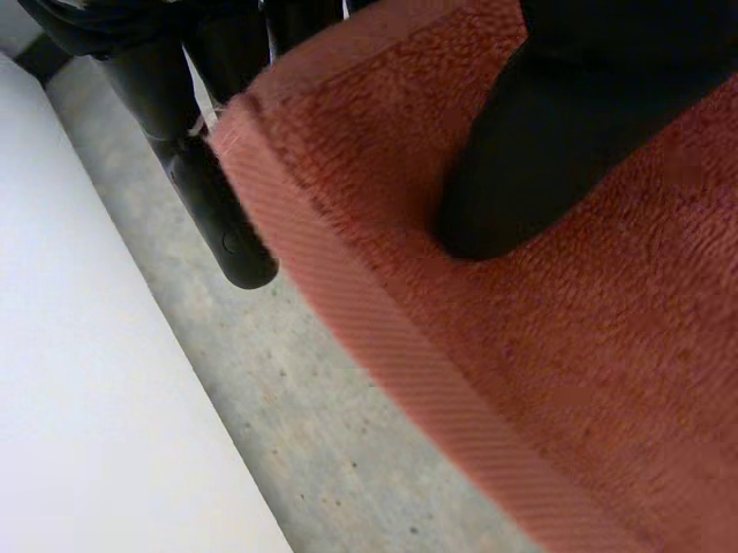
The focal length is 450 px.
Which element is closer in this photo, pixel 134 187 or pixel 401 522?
pixel 401 522

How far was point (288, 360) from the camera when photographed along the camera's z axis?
59.0 cm

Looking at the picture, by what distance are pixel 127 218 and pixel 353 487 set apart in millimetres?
539

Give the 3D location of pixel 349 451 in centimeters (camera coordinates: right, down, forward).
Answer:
(-2.4, 20.4, 53.8)

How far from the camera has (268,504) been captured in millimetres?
557

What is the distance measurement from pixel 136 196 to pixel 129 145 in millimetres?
98

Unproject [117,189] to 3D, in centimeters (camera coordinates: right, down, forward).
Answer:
(-41.6, -15.0, 73.9)

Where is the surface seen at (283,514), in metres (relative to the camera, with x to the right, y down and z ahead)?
(-0.106, 0.285, 0.547)

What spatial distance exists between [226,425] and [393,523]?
24.8cm

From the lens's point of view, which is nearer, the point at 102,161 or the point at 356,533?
the point at 356,533

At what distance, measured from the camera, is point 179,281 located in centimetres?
66.8

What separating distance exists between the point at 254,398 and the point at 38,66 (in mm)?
740

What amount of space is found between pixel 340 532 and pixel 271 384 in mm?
196

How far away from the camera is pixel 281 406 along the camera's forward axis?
0.58 meters

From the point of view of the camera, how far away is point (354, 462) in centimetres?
53.3

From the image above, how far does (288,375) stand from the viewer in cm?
58.5

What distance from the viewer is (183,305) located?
657 mm

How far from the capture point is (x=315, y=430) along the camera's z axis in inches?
21.95

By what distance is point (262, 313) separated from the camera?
61.6 centimetres

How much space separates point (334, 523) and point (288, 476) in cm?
7.9
